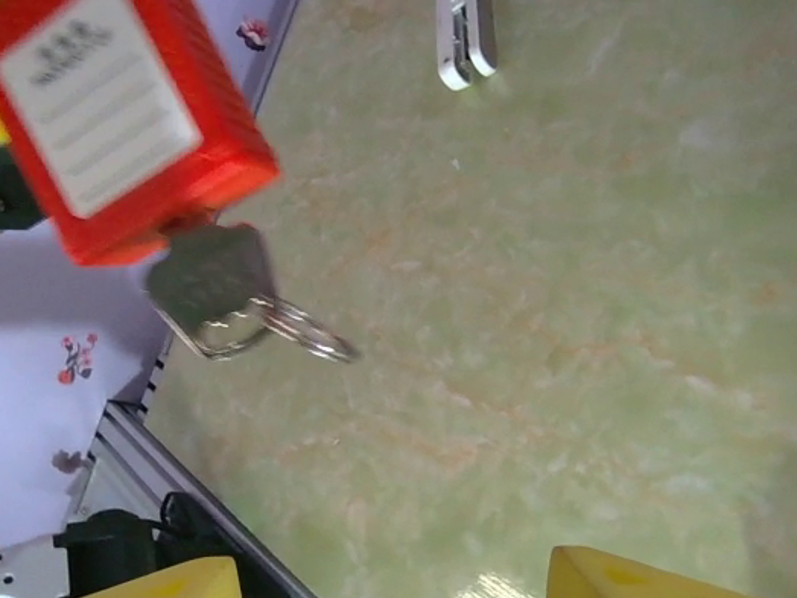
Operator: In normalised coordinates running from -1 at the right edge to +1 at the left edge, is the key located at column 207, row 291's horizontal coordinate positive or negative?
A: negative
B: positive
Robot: B
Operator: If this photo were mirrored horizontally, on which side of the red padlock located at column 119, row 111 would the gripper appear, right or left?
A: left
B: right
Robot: A
